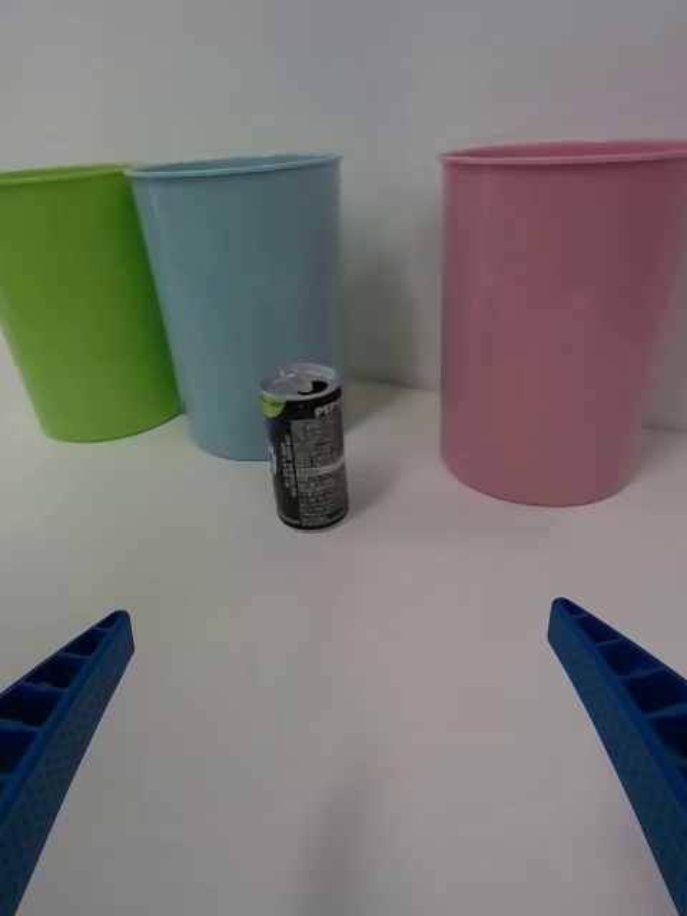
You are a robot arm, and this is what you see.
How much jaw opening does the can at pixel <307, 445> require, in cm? About 4.8 centimetres.
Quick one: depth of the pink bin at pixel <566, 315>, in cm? About 32.5 centimetres.
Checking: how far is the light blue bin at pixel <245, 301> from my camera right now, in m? About 0.408 metres.
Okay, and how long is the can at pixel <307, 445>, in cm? About 11.2 centimetres.
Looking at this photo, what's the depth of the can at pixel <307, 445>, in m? About 0.353 metres.
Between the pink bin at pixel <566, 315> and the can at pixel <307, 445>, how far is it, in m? About 0.171 metres.
